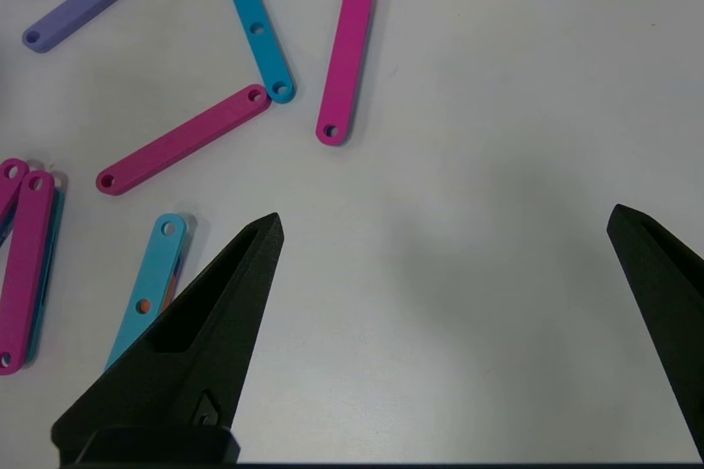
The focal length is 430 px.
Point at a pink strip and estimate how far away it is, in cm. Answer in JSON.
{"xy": [231, 113], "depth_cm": 28.4}
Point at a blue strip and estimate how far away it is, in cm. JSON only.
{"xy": [269, 57], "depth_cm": 29.1}
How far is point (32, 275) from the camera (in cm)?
26.5
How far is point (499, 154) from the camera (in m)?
0.278
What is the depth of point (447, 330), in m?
0.257
